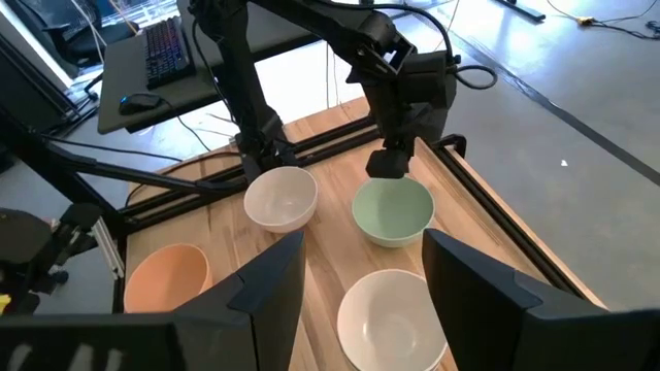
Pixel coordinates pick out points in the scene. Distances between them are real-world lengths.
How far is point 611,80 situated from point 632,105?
0.925 feet

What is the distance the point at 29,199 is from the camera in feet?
7.583

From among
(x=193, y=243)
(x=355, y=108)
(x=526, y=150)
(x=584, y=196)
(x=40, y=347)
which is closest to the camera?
(x=40, y=347)

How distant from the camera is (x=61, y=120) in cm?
277.0

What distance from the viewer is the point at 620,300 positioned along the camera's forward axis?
1.326 meters

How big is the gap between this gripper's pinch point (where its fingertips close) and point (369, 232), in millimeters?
528

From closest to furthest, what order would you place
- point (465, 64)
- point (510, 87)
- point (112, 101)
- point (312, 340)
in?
point (312, 340), point (112, 101), point (510, 87), point (465, 64)

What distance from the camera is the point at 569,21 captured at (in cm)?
280.8

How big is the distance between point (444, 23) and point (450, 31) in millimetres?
168

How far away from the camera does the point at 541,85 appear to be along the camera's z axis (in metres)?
2.306

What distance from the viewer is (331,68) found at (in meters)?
2.790

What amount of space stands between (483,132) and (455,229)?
1.638 metres

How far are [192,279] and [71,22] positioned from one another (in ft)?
10.567

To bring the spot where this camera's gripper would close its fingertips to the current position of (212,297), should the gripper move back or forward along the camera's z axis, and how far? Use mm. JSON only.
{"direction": "back", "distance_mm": 45}

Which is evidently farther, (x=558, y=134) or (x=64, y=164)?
(x=558, y=134)

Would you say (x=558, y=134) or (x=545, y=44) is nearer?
(x=558, y=134)

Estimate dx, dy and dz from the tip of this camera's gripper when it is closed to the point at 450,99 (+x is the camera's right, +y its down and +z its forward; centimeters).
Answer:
(15.2, -14.2, 36.7)

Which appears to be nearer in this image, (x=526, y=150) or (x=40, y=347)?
(x=40, y=347)

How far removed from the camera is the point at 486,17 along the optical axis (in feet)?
10.104

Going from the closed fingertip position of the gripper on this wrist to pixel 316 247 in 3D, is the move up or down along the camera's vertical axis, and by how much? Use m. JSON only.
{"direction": "down", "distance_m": 0.106}

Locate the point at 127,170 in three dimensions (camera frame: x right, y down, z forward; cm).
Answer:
(-41.8, -3.1, 66.9)

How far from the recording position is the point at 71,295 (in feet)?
5.570

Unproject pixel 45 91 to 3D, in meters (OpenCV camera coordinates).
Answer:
(-2.378, -0.778, 2.723)

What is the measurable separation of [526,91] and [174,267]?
244.8cm

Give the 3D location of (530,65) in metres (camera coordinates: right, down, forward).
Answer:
(1.449, -0.897, 2.475)

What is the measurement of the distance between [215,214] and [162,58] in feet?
2.296

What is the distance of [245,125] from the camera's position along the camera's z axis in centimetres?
69.9
